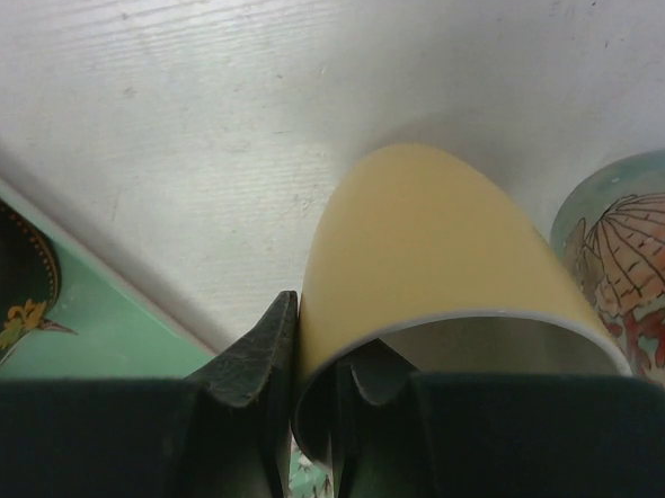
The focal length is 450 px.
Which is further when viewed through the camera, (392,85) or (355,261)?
(392,85)

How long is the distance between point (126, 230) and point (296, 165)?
0.10 m

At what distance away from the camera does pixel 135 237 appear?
0.743ft

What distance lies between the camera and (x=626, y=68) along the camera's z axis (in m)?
0.18

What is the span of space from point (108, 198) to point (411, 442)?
8.52 inches

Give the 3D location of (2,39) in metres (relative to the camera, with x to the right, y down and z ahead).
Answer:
(-0.137, -0.087, 0.178)

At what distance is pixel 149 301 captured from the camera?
9.44 inches

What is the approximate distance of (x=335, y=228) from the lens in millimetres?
133

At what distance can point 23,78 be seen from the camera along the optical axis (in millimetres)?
186

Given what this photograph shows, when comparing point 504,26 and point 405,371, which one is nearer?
point 405,371

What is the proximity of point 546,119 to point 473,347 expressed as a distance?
0.356 feet

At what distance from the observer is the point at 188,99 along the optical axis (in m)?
0.19

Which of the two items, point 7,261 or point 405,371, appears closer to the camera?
point 405,371

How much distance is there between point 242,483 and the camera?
57 millimetres

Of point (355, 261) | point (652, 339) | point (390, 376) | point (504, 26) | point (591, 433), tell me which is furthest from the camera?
point (504, 26)

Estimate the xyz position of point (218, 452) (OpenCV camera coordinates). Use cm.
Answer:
(-1.2, 2.1, 4.6)

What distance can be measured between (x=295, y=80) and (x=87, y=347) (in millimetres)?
202

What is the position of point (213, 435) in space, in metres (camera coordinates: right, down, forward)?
(-0.012, 0.018, 0.043)

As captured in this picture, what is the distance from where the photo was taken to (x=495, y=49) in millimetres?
177

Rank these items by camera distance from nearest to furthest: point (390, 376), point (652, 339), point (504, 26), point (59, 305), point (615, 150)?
point (390, 376)
point (652, 339)
point (504, 26)
point (615, 150)
point (59, 305)

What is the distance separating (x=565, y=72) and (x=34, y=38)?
218 millimetres

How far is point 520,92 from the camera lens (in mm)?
186

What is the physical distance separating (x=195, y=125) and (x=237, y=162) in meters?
0.02
